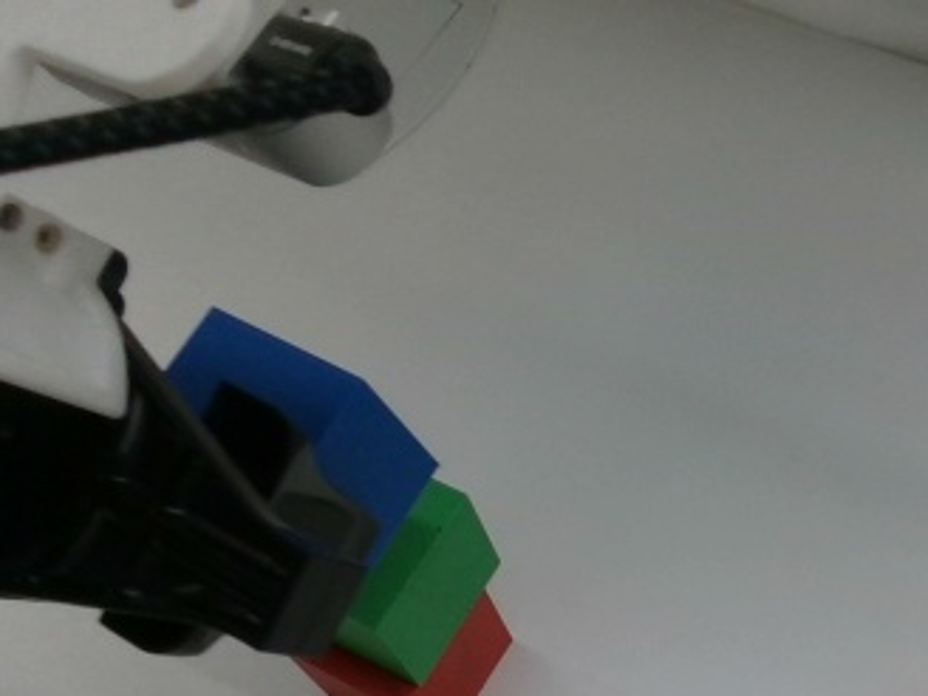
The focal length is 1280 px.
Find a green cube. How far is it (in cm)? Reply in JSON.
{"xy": [431, 575], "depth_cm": 39.8}
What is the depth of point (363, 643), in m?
0.40
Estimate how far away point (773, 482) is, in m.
0.50
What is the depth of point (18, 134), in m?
0.20
